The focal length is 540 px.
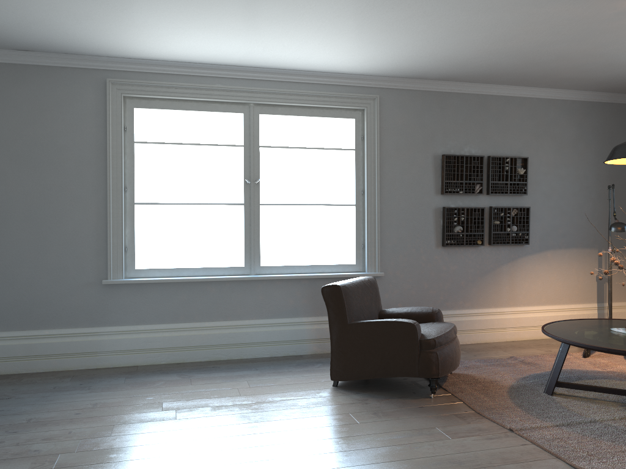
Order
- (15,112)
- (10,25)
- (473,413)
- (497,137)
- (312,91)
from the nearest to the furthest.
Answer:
(473,413) < (10,25) < (15,112) < (312,91) < (497,137)

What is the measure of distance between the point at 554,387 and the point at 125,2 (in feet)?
13.1

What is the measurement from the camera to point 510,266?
5.88m

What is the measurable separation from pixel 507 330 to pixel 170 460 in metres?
4.11

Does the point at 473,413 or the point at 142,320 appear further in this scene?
the point at 142,320

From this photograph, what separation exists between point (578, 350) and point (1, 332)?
5.35 metres

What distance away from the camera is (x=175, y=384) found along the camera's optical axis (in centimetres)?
425

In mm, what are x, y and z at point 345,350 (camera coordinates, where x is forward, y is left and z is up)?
(4082, -246, -903)

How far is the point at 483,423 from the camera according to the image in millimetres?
3359

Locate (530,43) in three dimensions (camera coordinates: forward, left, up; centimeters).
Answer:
(448, -180, 155)

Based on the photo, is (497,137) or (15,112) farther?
(497,137)

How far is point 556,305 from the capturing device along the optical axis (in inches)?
237

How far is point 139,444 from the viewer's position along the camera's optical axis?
3055 mm

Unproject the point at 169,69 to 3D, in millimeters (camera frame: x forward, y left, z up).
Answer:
(4938, 1306, 1474)

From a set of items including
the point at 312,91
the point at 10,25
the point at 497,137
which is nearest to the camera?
the point at 10,25

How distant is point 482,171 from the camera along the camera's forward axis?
5.72 meters

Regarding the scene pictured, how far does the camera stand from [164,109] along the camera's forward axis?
16.4 ft

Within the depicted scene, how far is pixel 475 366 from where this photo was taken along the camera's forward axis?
4.61 m

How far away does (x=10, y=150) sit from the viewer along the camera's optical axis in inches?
182

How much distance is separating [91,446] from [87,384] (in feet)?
4.40

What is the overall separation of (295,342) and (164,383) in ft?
4.56

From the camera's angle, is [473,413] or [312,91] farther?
[312,91]

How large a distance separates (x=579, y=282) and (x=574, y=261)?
250 millimetres
